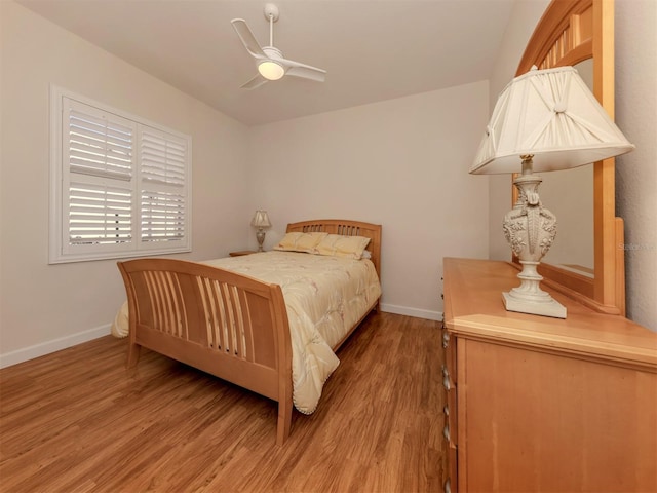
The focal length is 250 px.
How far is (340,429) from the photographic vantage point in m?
1.31

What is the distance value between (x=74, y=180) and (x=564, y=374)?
3.26 meters

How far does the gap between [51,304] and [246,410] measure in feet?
6.52

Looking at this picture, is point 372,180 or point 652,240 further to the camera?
point 372,180

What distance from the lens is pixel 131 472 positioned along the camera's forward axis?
107 centimetres

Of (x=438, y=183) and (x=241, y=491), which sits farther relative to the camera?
(x=438, y=183)

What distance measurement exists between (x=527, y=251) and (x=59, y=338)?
3.26m

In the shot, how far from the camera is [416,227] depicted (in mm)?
2973

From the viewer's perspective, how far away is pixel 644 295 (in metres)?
0.67

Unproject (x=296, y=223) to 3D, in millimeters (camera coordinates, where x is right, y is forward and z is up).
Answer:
(-469, 3617, 335)

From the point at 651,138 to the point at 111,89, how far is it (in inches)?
142

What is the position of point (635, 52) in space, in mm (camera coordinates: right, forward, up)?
(874, 708, 550)

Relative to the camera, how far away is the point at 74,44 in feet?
7.00

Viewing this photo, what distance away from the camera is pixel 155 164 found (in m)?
2.75

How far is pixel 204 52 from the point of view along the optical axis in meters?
2.32

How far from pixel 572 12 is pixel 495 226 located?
5.56 feet

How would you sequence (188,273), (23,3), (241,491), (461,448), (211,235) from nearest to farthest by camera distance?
(461,448)
(241,491)
(188,273)
(23,3)
(211,235)

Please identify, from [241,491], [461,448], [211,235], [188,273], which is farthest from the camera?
[211,235]

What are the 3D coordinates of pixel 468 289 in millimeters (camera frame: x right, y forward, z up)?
(573, 1019, -174)

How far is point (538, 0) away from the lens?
139 centimetres

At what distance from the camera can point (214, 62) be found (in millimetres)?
2447

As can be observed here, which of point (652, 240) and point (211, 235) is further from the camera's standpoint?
point (211, 235)

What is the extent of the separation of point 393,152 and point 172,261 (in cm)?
265
